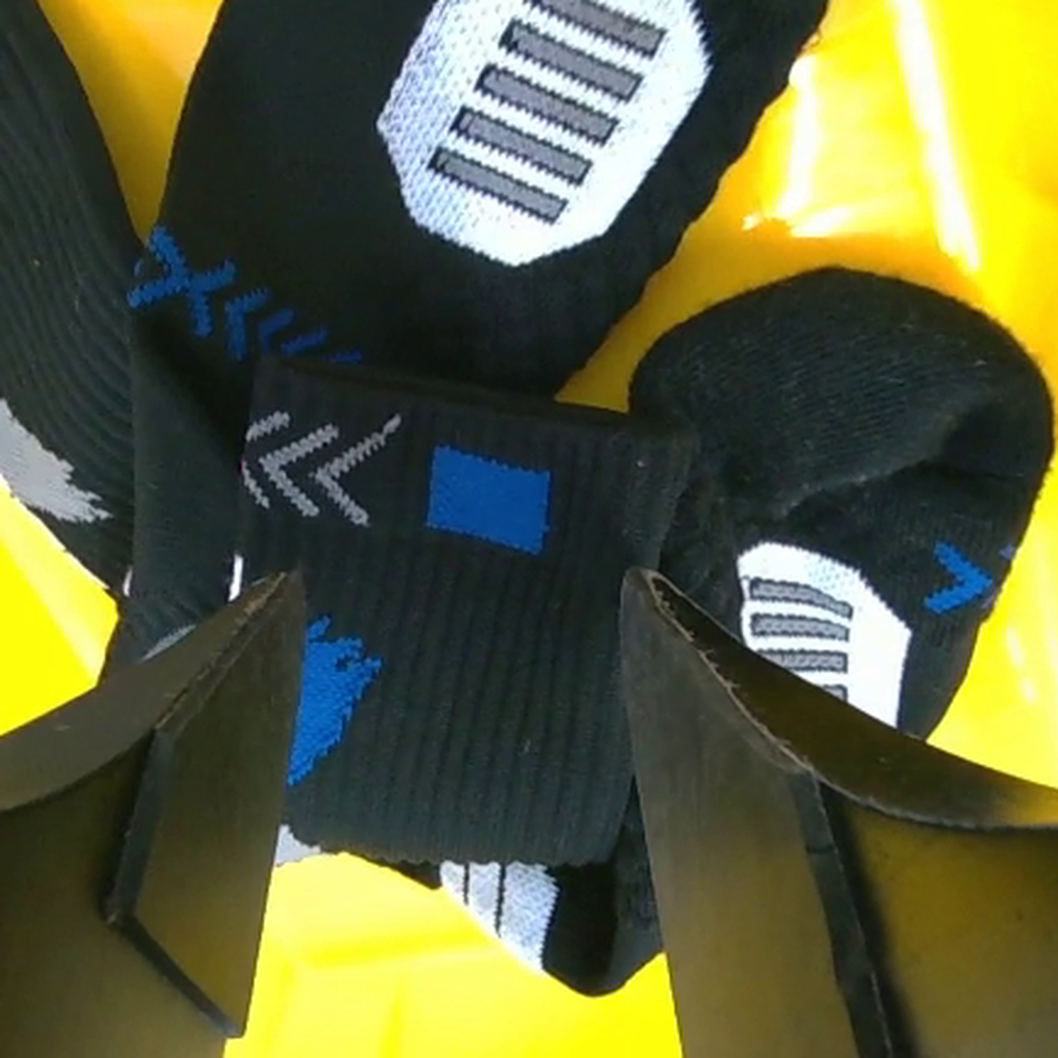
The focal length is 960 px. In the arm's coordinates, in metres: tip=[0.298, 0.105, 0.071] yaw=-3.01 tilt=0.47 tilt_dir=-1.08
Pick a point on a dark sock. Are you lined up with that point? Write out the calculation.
Dark sock: pixel (465, 531)
Where the gripper would land: (473, 555)
Error right in the picture ≈ -0.001 m
Error up in the picture ≈ 0.004 m
Picture right, in the arm's axes = (cos(yaw), sin(yaw)) = (cos(-3.01), sin(-3.01)) = (-0.991, -0.131)
Picture up, in the arm's axes = (-sin(yaw), cos(yaw)) = (0.131, -0.991)
Move = error right * picture right + error up * picture up = -0.001 * (-0.991, -0.131) + 0.004 * (0.131, -0.991) = (0.002, -0.004) m
Target = tip + move = (0.298, 0.105) + (0.002, -0.004) = (0.300, 0.101) m
Length of the move = sqrt(0.002^2 + (-0.004)^2) = 0.004 m
Lined up (within 0.02 m)? 0.004 < 0.02, so yes
